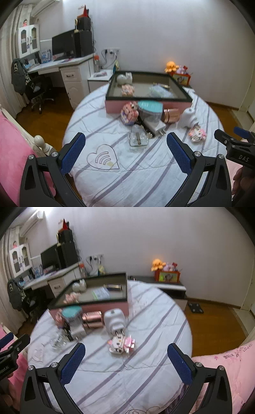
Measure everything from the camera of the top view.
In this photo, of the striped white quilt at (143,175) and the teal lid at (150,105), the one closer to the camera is the striped white quilt.
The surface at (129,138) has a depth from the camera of 22cm.
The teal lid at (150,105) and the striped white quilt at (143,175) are 16cm apart.
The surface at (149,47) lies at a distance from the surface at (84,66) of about 91cm.
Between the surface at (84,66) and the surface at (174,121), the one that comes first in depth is the surface at (174,121).
